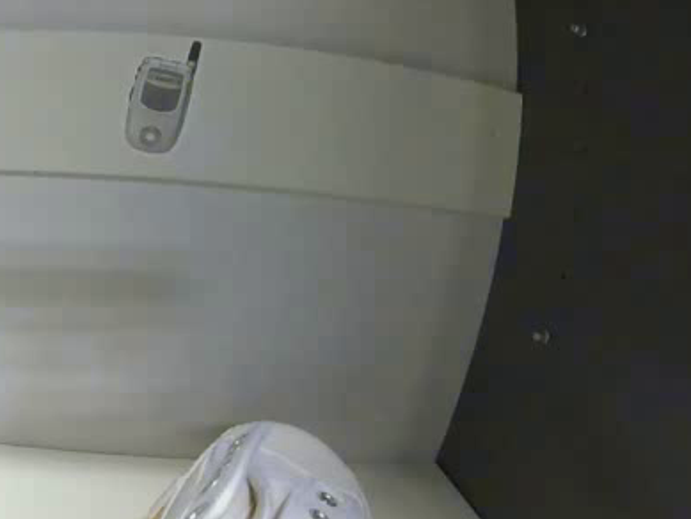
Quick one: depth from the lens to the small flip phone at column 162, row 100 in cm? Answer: 23.3
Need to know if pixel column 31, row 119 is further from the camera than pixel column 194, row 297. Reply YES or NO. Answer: NO.
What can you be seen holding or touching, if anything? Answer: Nothing that can be seen
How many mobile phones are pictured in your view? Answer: One
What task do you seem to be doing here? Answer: No task is clear from this view, which shows a pale panel with a phone on it and a white object with metal eyelets below.
